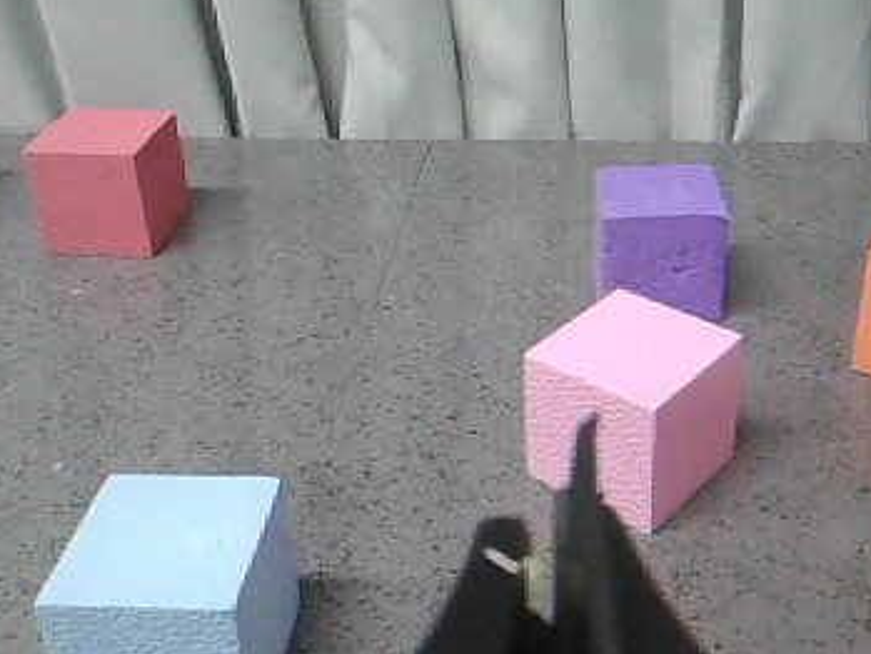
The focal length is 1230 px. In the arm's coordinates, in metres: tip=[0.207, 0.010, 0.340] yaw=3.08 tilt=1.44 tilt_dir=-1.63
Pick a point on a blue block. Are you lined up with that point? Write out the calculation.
Blue block: pixel (168, 605)
Going straight down, the gripper lands: below the picture
Offset right in the picture ≈ -0.118 m
Offset up in the picture ≈ 0.183 m
Picture right, in the arm's axes = (cos(yaw), sin(yaw)) = (cos(3.08), sin(3.08)) = (-0.998, 0.062)
Picture up, in the arm's axes = (-sin(yaw), cos(yaw)) = (-0.062, -0.998)
Move = offset right · picture right + offset up · picture up = -0.118 · (-0.998, 0.062) + 0.183 · (-0.062, -0.998) = (0.106, -0.190) m
Goal = tip + move = (0.207, 0.010) + (0.106, -0.190) = (0.313, -0.180) m
Distance to move = √(0.106² + (-0.190)²) = 0.218 m
Lined up (within 0.02 m)? 0.218 ≥ 0.02, so no
